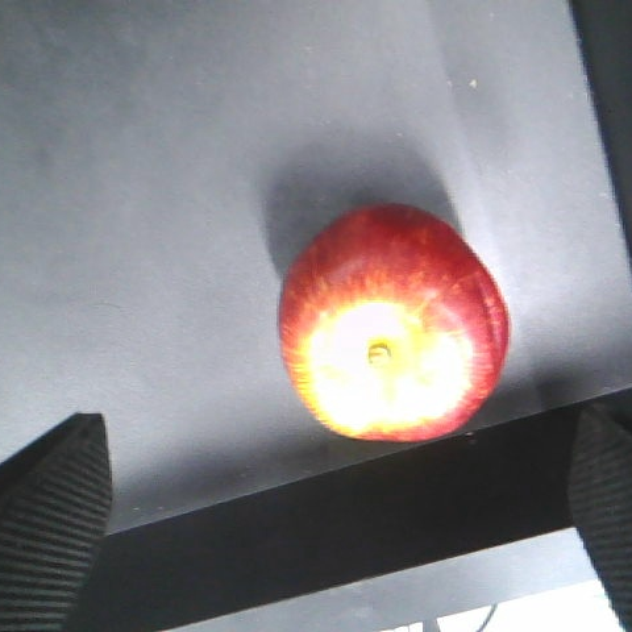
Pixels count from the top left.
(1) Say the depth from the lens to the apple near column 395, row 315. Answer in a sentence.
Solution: It's about 7.1 in away.
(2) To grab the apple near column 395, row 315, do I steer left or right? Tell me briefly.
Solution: Right, judging by the image.
